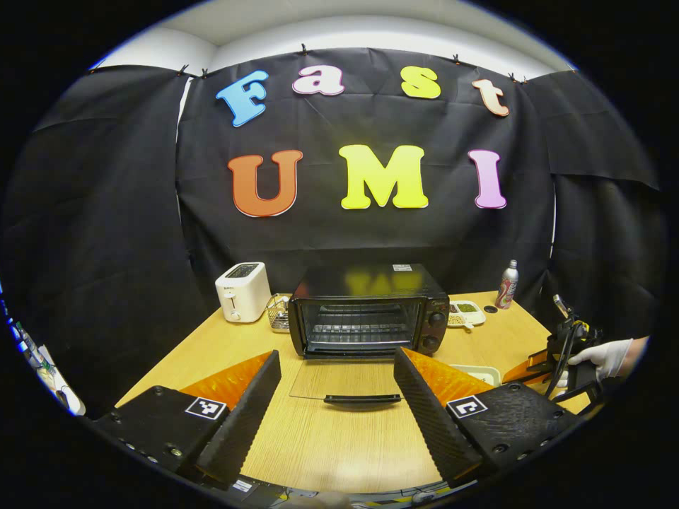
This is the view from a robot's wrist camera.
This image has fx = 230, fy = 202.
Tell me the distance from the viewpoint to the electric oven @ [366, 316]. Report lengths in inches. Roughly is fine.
23 inches.
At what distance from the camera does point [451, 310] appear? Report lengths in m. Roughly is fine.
0.59 metres.
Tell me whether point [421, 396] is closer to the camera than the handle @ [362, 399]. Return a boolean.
True
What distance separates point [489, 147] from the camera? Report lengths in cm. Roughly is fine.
68 centimetres.
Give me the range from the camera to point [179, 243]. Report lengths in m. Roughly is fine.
0.75 metres.
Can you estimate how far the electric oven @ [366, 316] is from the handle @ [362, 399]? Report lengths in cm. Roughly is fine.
28 centimetres.
